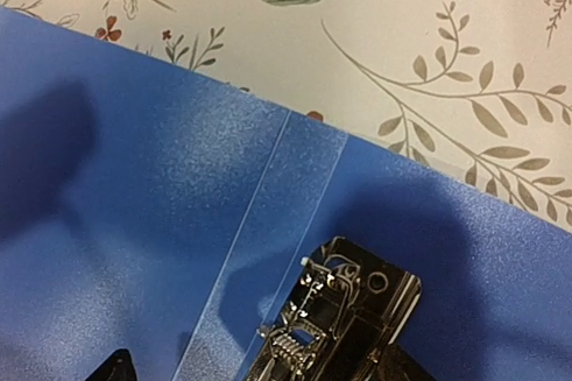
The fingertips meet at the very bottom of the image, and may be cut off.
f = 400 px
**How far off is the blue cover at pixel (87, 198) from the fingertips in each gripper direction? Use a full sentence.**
Relative to the gripper's fingertips, the blue cover is positioned 0.064 metres to the left, 0.015 metres up and 0.063 metres forward.

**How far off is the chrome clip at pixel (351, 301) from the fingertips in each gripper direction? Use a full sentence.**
Relative to the gripper's fingertips, the chrome clip is positioned 0.025 metres to the right, 0.015 metres up and 0.010 metres forward.

